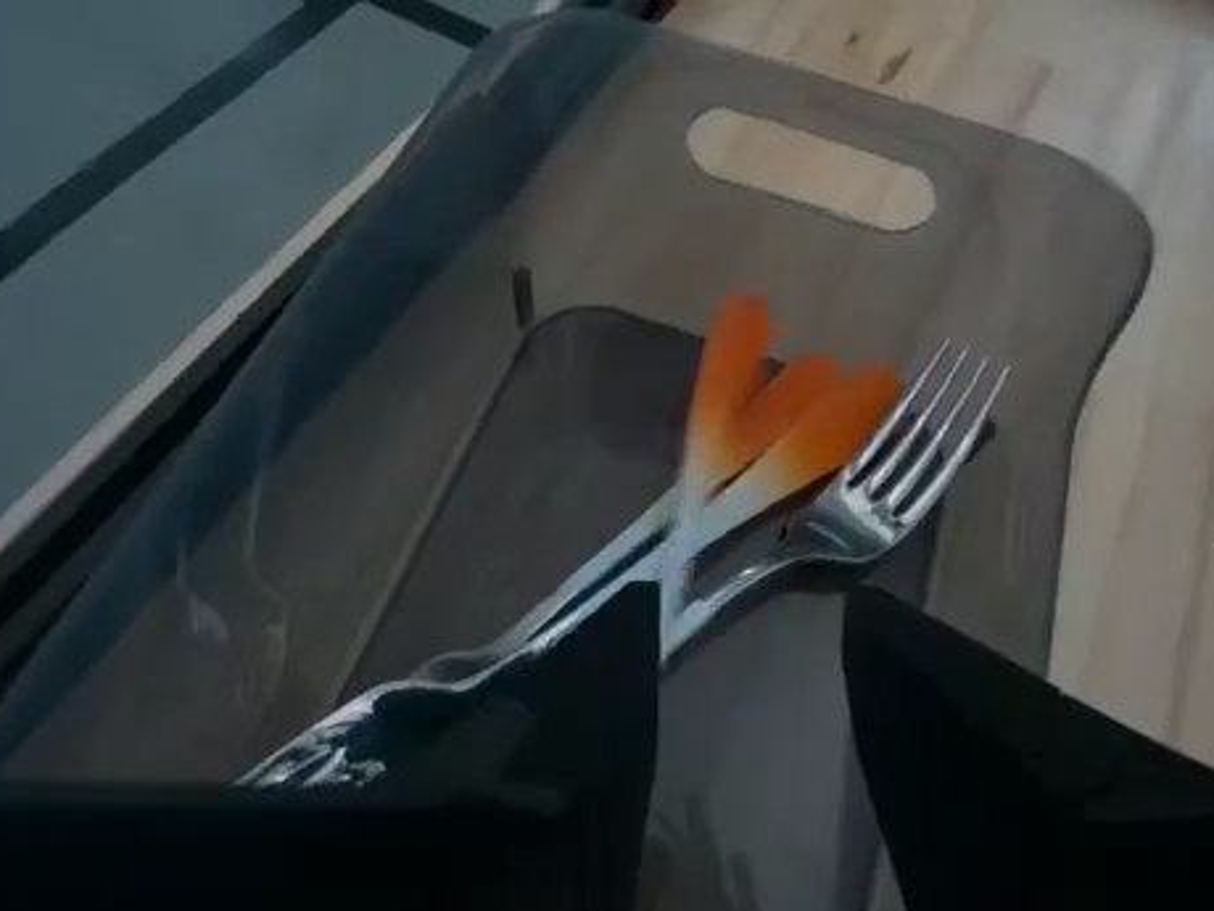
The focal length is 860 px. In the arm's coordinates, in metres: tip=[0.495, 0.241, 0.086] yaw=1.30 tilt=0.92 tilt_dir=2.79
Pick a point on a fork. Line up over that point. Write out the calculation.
Fork: pixel (885, 489)
Going straight down, the gripper lands at: (701, 786)
Error right in the picture ≈ 0.043 m
Error up in the picture ≈ 0.065 m
Picture right, in the arm's axes = (cos(yaw), sin(yaw)) = (cos(1.30), sin(1.30)) = (0.267, 0.964)
Picture up, in the arm's axes = (-sin(yaw), cos(yaw)) = (-0.964, 0.267)
Move = error right · picture right + error up · picture up = 0.043 · (0.267, 0.964) + 0.065 · (-0.964, 0.267) = (-0.051, 0.059) m
Target = tip + move = (0.495, 0.241) + (-0.051, 0.059) = (0.444, 0.300) m
Length of the move = √((-0.051)² + 0.059²) = 0.078 m
Lined up before moving (within 0.02 m)? 0.078 ≥ 0.02, so no
